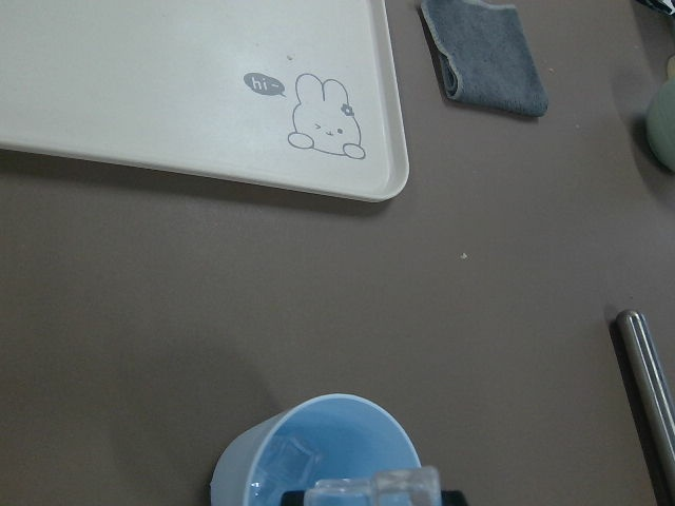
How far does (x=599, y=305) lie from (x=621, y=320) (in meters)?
0.021

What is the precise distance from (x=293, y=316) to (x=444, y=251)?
13.4cm

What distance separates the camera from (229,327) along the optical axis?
0.264 m

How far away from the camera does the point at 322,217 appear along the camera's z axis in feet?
1.037

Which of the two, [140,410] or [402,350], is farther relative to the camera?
[402,350]

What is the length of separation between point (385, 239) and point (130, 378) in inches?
7.11

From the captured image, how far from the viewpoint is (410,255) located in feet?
1.124

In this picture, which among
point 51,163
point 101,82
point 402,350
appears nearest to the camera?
point 51,163

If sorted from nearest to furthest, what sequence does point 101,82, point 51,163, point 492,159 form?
point 51,163
point 101,82
point 492,159

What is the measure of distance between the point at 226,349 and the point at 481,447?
0.592 ft

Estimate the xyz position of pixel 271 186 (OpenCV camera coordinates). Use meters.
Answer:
(-0.040, -0.042, 0.296)

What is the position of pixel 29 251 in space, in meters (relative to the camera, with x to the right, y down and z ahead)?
(-0.145, -0.002, 0.230)

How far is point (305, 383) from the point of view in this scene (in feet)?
0.904

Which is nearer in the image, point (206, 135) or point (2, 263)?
point (2, 263)

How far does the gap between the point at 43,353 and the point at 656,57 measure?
0.791 meters

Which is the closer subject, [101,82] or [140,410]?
[140,410]

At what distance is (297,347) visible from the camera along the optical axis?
0.280 m

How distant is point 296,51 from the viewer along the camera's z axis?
1.146ft

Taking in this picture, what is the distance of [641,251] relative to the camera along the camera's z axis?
1.610 ft

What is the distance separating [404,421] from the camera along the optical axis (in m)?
0.298

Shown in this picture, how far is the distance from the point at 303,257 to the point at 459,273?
0.126 m

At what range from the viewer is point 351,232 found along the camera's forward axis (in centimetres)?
32.4

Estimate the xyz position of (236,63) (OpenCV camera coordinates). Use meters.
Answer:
(-0.066, -0.125, 0.320)
